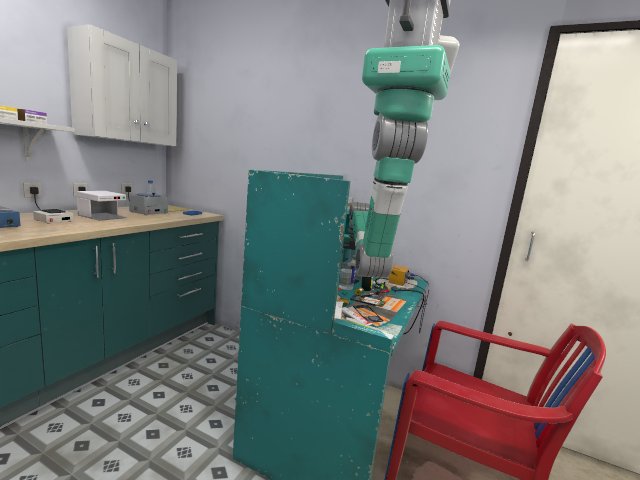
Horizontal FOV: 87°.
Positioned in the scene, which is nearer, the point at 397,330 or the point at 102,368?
the point at 397,330

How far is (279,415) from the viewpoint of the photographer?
1.374 meters

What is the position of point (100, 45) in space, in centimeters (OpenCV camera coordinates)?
(-126.0, -111.6, 192.7)

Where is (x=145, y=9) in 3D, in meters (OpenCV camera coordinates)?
(-1.221, -1.613, 2.350)

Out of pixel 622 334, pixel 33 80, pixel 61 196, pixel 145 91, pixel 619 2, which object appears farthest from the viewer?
pixel 145 91

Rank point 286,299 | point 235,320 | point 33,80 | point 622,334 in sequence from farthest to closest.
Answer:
1. point 235,320
2. point 33,80
3. point 622,334
4. point 286,299

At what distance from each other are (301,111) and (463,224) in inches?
47.80

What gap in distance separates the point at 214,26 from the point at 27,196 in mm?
1611

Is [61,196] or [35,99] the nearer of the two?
[35,99]

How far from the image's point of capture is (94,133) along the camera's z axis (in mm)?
1987

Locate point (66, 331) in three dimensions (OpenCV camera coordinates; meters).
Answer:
(-1.276, 0.461, 1.690)

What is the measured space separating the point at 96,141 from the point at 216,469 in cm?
208.0

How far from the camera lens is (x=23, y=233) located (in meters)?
1.512

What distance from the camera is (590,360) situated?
46.32 inches

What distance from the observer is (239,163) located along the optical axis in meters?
2.425

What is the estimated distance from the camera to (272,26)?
215.9 cm

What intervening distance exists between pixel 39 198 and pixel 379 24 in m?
2.212

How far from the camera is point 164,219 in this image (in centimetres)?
215.2

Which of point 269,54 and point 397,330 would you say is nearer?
point 397,330

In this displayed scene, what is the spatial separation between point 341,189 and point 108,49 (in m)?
1.840

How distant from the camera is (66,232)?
1603 millimetres

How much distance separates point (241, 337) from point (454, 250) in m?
1.241

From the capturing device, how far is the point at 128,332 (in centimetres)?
201.8
